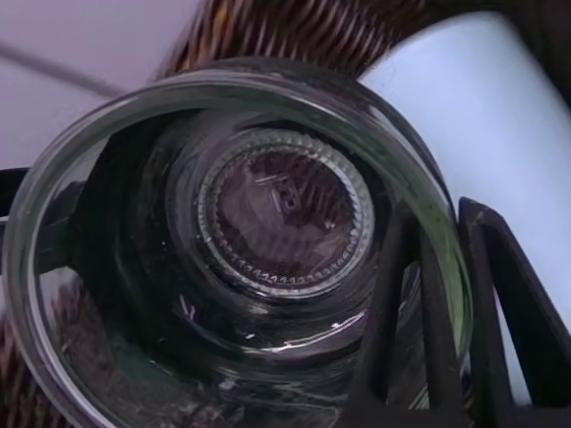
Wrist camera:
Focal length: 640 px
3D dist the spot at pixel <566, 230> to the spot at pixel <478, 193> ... 1.0 inches
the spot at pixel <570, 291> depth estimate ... 6.3 inches
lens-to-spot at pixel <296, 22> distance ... 8.2 inches
